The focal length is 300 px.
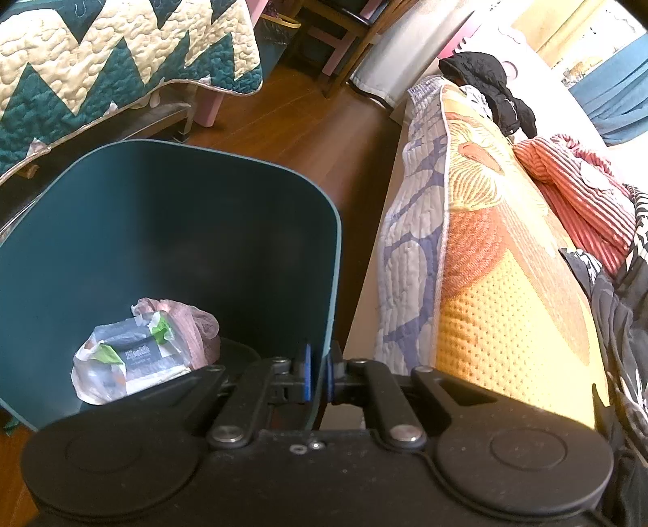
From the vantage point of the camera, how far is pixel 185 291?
285 millimetres

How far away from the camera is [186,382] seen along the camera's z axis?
0.076 m

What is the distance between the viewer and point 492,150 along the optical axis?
37.6cm

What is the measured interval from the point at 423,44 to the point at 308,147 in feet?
3.595

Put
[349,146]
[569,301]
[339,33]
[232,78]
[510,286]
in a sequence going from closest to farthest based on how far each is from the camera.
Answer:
[510,286]
[569,301]
[232,78]
[349,146]
[339,33]

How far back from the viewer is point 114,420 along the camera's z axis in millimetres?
51

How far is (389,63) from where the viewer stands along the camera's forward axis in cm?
132.8

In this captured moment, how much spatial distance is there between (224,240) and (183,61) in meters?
0.425

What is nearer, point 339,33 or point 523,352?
point 523,352

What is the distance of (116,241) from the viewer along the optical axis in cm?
22.7

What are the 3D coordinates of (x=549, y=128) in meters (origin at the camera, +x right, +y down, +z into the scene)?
(1.258, -0.797, 1.124)

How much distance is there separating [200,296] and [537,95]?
5.847 ft

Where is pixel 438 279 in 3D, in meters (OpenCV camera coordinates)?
(0.087, 0.003, 0.206)

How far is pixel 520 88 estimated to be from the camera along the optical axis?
3.501 feet

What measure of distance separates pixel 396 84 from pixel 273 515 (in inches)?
72.45

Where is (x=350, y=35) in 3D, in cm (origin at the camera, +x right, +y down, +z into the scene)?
(17.8, -130.3, 125.0)

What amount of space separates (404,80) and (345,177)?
3.403ft

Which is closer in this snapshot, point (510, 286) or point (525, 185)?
point (510, 286)

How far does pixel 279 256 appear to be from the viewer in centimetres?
23.7

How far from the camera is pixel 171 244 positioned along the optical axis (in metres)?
0.254

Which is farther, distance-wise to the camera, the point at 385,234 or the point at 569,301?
the point at 385,234

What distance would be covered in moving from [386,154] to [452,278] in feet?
3.498

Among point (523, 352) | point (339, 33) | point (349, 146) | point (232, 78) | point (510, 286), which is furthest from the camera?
point (339, 33)
